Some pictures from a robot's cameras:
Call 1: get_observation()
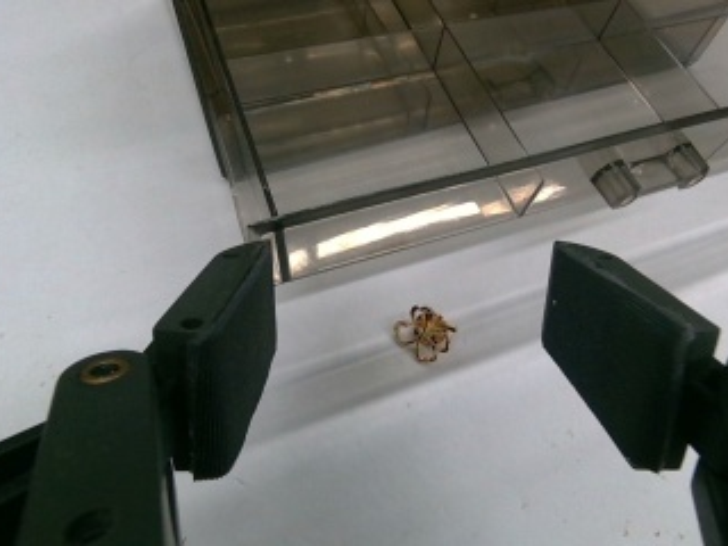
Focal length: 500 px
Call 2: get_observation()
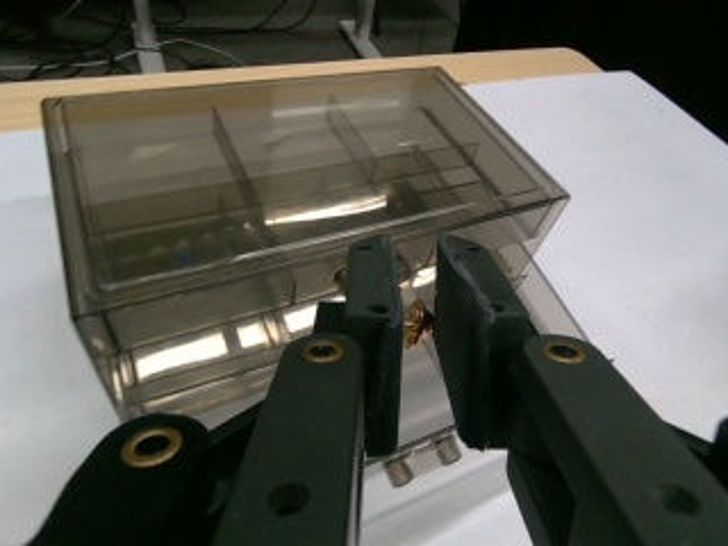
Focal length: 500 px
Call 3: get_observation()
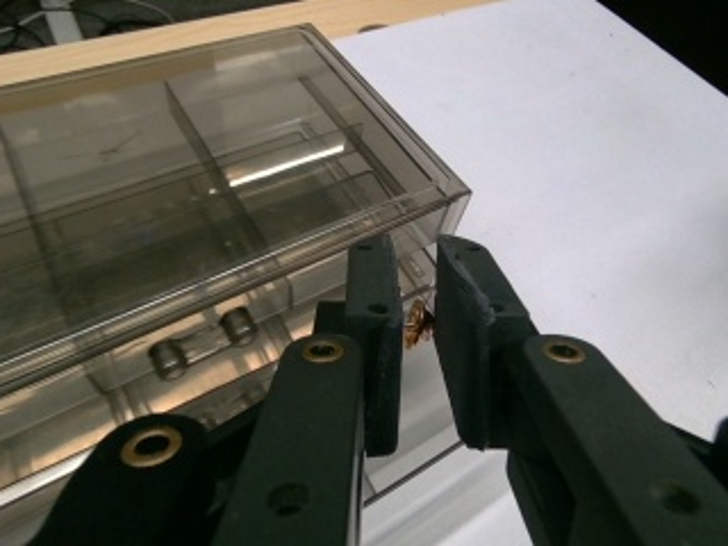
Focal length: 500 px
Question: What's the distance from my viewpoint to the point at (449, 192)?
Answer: 199 mm

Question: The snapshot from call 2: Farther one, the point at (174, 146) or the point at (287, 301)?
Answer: The point at (174, 146)

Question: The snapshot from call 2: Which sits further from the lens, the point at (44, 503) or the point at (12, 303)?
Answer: The point at (12, 303)

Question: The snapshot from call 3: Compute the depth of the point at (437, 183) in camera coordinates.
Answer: 201 mm

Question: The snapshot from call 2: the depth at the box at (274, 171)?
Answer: 275 mm

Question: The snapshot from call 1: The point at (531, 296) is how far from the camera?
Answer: 174 mm

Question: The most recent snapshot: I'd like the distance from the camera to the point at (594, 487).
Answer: 53 mm

